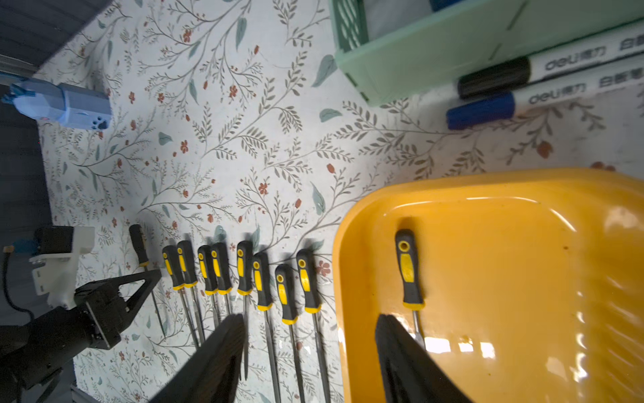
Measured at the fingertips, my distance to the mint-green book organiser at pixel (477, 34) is 6 inches.
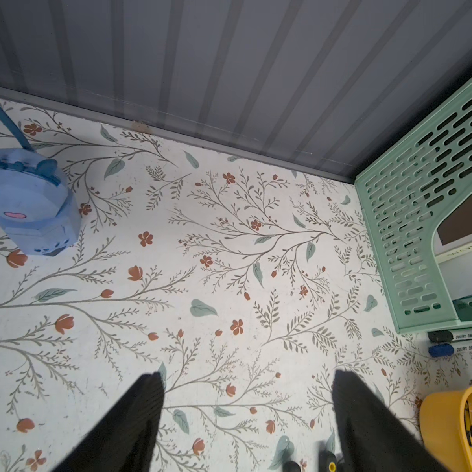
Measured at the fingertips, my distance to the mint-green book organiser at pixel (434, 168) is 15 inches.
